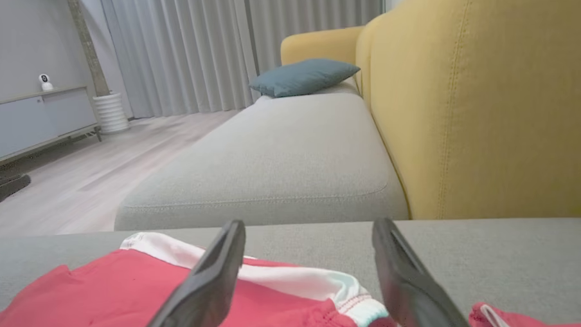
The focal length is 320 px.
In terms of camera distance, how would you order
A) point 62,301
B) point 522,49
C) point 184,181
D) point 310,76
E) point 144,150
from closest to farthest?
point 62,301 < point 522,49 < point 184,181 < point 310,76 < point 144,150

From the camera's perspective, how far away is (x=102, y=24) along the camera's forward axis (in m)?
3.707

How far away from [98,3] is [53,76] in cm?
118.6

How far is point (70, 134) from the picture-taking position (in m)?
2.696

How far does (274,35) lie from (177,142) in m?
1.718

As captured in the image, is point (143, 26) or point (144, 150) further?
point (143, 26)

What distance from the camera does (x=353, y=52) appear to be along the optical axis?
262.1 cm

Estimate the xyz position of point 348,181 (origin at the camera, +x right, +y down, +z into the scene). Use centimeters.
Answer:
(10.1, 3.1, 55.4)

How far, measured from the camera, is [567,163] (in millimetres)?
389

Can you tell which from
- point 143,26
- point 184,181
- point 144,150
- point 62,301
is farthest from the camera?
point 143,26

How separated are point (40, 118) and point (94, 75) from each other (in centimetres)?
93.5

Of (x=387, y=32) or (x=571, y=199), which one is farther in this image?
(x=387, y=32)

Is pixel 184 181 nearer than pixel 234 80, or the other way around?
pixel 184 181

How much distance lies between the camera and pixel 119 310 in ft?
0.692

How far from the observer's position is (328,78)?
5.379 feet

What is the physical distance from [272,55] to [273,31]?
0.234 m

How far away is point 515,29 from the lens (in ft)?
1.184

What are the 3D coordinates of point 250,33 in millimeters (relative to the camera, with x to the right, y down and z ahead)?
(-423, -1376, 3585)

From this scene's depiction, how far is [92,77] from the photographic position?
3.229 meters

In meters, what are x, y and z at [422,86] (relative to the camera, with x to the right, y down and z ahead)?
(0.194, -0.112, 0.473)

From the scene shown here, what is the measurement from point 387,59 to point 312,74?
0.820 metres

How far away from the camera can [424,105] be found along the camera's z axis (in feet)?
1.525

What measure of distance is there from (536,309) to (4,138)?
285.3 cm
